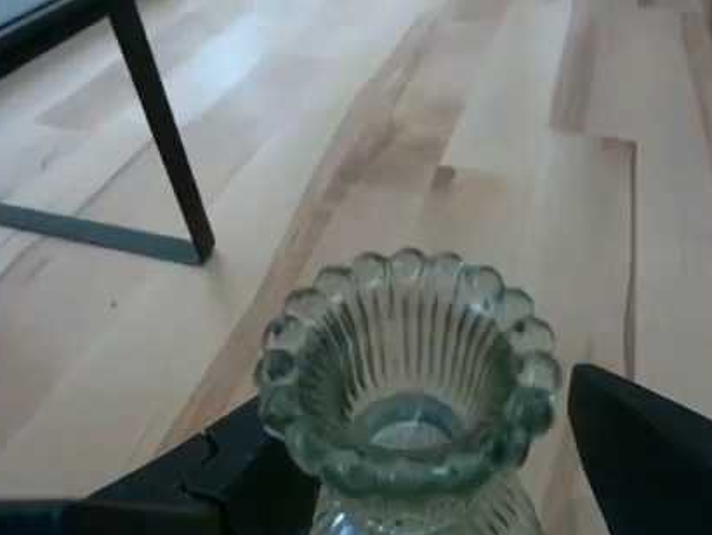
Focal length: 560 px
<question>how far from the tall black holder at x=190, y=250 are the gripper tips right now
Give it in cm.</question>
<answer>It measures 15.1 centimeters.</answer>
